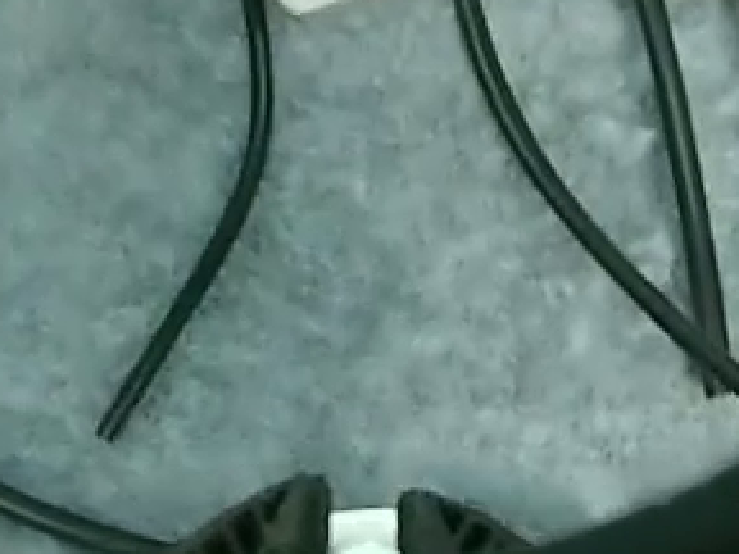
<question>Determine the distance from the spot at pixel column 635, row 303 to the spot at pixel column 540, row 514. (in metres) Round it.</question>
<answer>approx. 0.04 m</answer>
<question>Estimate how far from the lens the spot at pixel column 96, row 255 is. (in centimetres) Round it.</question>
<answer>approx. 20 cm</answer>
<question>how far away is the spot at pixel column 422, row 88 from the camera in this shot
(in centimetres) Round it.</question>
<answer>approx. 19 cm</answer>
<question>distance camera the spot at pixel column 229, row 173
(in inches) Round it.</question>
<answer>approx. 8 in</answer>
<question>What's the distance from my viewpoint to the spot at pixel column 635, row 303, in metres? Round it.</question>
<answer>approx. 0.18 m</answer>
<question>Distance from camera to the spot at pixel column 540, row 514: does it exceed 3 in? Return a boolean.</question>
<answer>true</answer>
